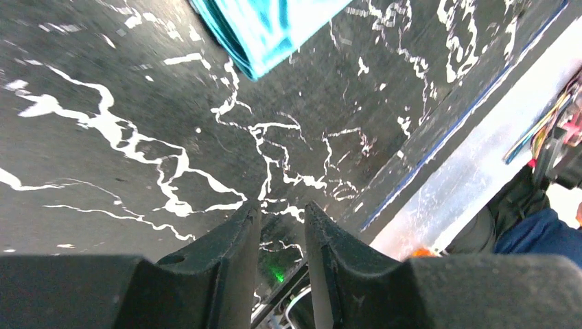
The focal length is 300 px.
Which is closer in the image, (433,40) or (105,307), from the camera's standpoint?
(105,307)

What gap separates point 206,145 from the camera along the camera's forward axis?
0.179 m

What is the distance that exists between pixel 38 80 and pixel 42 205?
6.5cm

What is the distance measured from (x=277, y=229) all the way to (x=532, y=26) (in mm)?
352

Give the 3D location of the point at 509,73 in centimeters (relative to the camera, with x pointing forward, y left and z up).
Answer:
(35.9, -27.4, 11.5)

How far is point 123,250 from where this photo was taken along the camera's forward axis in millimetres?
190

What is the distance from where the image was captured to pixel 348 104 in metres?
0.228

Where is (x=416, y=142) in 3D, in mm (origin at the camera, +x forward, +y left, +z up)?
(329, -145, 27)

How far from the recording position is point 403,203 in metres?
0.416

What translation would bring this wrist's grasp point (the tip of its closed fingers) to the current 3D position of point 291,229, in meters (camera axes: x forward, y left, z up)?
(0.139, -0.008, -0.043)

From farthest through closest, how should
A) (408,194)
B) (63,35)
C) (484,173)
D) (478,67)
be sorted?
(484,173), (408,194), (478,67), (63,35)

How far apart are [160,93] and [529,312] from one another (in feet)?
0.503

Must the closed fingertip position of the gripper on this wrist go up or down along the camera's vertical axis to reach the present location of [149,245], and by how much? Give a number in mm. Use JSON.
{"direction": "down", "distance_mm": 35}

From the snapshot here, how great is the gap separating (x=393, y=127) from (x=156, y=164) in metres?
0.215

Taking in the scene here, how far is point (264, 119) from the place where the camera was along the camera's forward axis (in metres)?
0.192

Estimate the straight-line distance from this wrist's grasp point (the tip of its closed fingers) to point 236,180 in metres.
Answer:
0.069

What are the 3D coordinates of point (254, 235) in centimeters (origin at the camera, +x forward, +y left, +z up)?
(12.2, 1.3, -2.8)

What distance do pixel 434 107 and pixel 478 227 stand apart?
73.6 cm

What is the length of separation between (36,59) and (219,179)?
4.45 inches

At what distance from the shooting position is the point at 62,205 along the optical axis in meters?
0.151

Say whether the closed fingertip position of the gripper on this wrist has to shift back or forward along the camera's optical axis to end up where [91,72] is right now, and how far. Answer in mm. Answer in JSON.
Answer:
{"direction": "back", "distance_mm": 25}

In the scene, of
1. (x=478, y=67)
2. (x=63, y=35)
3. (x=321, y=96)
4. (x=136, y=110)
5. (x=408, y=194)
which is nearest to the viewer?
(x=63, y=35)

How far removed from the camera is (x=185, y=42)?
0.138 meters

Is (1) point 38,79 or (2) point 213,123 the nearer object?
(1) point 38,79

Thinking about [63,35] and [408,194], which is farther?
[408,194]

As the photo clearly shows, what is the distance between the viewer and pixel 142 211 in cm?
18.0

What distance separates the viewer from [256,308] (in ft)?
1.208
